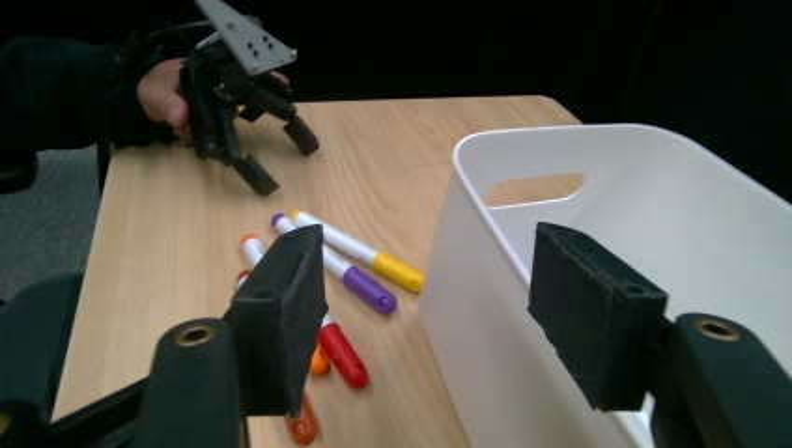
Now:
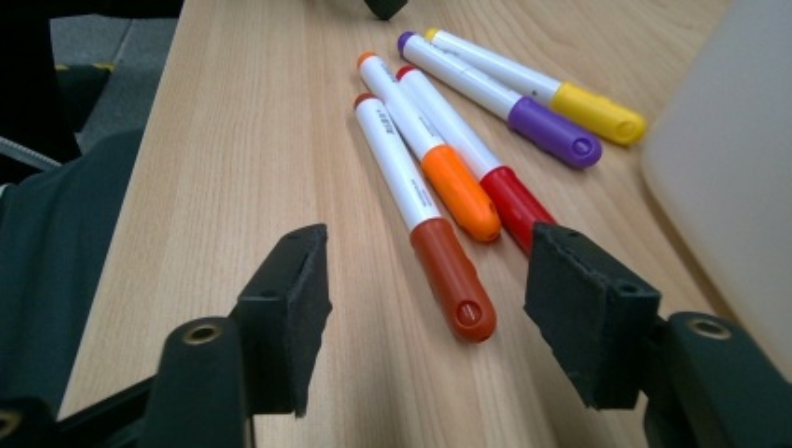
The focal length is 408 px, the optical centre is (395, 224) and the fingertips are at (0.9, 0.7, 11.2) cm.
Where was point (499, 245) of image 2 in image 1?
[330, 375]
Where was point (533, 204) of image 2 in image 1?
[348, 349]
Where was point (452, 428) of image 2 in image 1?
out of view
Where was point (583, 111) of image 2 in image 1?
[391, 271]
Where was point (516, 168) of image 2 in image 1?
[344, 320]
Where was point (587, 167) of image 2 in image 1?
[391, 312]
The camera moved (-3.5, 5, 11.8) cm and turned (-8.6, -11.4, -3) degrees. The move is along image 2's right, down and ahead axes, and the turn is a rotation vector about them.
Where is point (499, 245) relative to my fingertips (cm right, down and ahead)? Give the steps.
In image 1: (330, 375)
Lens distortion: small
With the camera's turn undone = (330, 375) rotated by (8.6, 11.4, 3) degrees = (407, 306)
Parallax in x = 407 − 499 = -92 px
Pixels from centre = 407 − 395 = 12 px
Depth = (focal length × move right − pixels from centre × move ahead) / parallax = (408 × (-3.5) − 12 × 11.8) / (-92) = (-1428 − 141.6) / (-92) = -1569.6 / (-92) = 17.1 cm
Right of the camera = (x − centre x) × depth / focal length = (499 − 395) × 17.1 / 408 = 4.4 cm
Down from the camera = (y − centre y) × depth / focal length = (245 − 224) × 17.1 / 408 = 0.9 cm
From the fingertips = (right, down, depth) − fingertips = (4.4, 0.9, 17.1) − (0.9, 0.7, 11.2) = (3.5, 0.2, 5.9) cm
Between the fingers? no
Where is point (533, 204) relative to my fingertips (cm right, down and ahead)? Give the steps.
In image 1: (348, 349)
Lens distortion: small
With the camera's turn undone = (348, 349) rotated by (8.6, 11.4, 3) degrees = (425, 284)
Parallax in x = 425 − 533 = -108 px
Pixels from centre = 425 − 395 = 30 px
Depth = (focal length × move right − pixels from centre × move ahead) / parallax = (408 × (-3.5) − 30 × 11.8) / (-108) = (-1428 − 354) / (-108) = -1782 / (-108) = 16.5 cm
Right of the camera = (x − centre x) × depth / focal length = (533 − 395) × 16.5 / 408 = 5.6 cm
Down from the camera = (y − centre y) × depth / focal length = (204 − 224) × 16.5 / 408 = -0.8 cm
From the fingertips = (right, down, depth) − fingertips = (5.6, -0.8, 16.5) − (0.9, 0.7, 11.2) = (4.7, -1.5, 5.3) cm
Between the fingers? no
